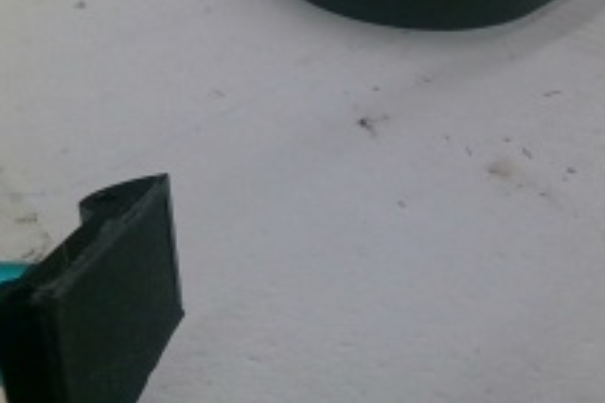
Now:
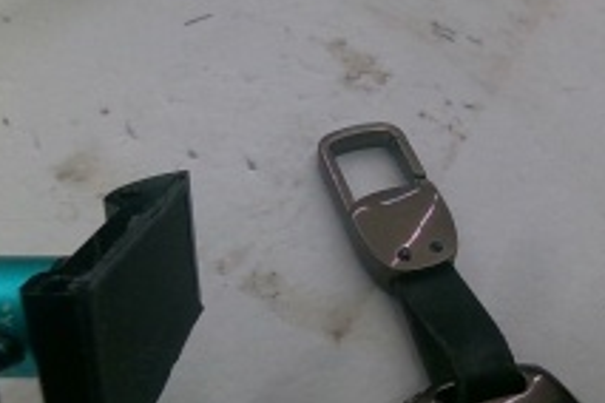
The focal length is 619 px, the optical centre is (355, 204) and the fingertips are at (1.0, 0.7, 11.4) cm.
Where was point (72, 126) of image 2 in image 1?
[488, 145]
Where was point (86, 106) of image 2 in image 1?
[494, 135]
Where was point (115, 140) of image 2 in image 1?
[518, 157]
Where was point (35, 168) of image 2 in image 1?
[473, 165]
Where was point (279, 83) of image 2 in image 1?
out of view
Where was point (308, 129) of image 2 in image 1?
out of view
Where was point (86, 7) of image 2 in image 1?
[475, 78]
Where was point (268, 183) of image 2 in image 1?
out of view
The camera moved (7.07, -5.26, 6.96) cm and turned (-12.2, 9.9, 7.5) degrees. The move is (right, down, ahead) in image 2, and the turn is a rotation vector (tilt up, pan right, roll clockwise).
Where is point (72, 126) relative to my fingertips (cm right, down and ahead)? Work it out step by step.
Same point in image 1: (488, 145)
Lens distortion: small
With the camera's turn undone = (488, 145) rotated by (12.2, -9.9, -7.5) degrees = (365, -1)
Parallax in x = 365 - 72 = 293 px
Pixels from centre = 365 - 355 = 10 px
Depth = (focal length * move right - pixels from centre * move ahead) / parallax = (619 * 7.07 - 10 * 6.96) / 293 = (4376.33 - 69.6) / 293 = 4306.73 / 293 = 14.7 cm
Right of the camera = (x - centre x) * depth / focal length = (72 - 355) * 14.7 / 619 = -6.7 cm
Down from the camera = (y - centre y) * depth / focal length = (126 - 204) * 14.7 / 619 = -1.9 cm
Offset = (right, down, depth) - fingertips = (-6.7, -1.9, 14.7) - (1.0, 0.7, 11.4) = (-7.7, -2.6, 3.3) cm
Would the fingertips close on that exact spot? no
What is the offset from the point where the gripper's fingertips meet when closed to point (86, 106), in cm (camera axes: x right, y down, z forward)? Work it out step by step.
Same point in image 1: (494, 135)
Lens distortion: small
With the camera's turn undone = (494, 135) rotated by (12.2, -9.9, -7.5) degrees = (370, -12)
Parallax in x = 370 - 86 = 284 px
Pixels from centre = 370 - 355 = 15 px
Depth = (focal length * move right - pixels from centre * move ahead) / parallax = (619 * 7.07 - 15 * 6.96) / 284 = (4376.33 - 104.4) / 284 = 4271.93 / 284 = 15.0 cm
Right of the camera = (x - centre x) * depth / focal length = (86 - 355) * 15.0 / 619 = -6.5 cm
Down from the camera = (y - centre y) * depth / focal length = (106 - 204) * 15.0 / 619 = -2.4 cm
Offset = (right, down, depth) - fingertips = (-6.5, -2.4, 15.0) - (1.0, 0.7, 11.4) = (-7.5, -3.1, 3.6) cm
Would the fingertips close on that exact spot? no
